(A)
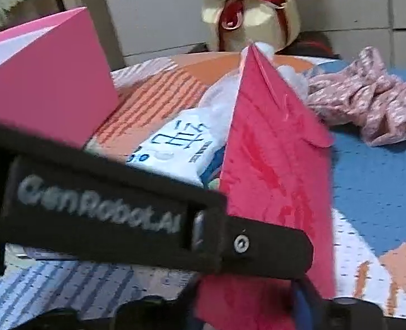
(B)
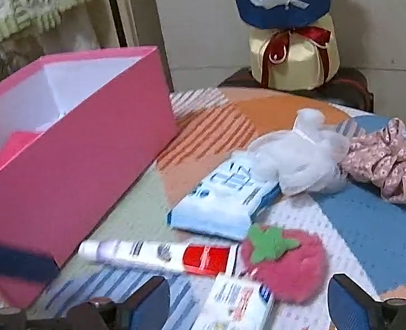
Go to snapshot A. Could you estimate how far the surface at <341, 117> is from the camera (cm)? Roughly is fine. 28 centimetres
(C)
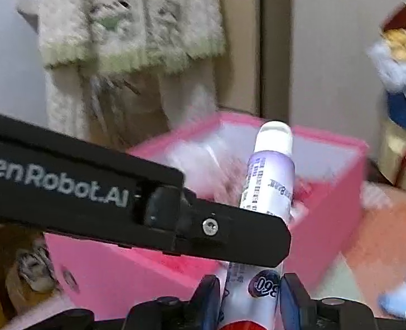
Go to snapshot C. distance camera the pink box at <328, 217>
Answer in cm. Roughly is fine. 34 centimetres
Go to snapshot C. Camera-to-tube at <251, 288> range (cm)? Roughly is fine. 12 centimetres
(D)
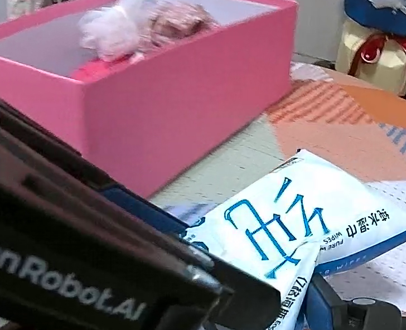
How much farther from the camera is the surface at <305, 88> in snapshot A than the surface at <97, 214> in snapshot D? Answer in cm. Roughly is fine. 21 centimetres
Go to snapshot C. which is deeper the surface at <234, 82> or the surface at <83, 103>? the surface at <234, 82>
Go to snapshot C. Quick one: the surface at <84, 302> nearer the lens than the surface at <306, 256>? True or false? false
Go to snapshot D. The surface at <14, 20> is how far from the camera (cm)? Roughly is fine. 37 centimetres
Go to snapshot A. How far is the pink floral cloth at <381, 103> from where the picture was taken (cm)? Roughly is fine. 26 centimetres
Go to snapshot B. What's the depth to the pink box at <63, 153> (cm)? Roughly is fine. 34 centimetres
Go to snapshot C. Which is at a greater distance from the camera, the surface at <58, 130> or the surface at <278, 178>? the surface at <58, 130>
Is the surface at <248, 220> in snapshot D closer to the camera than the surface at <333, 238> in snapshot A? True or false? true
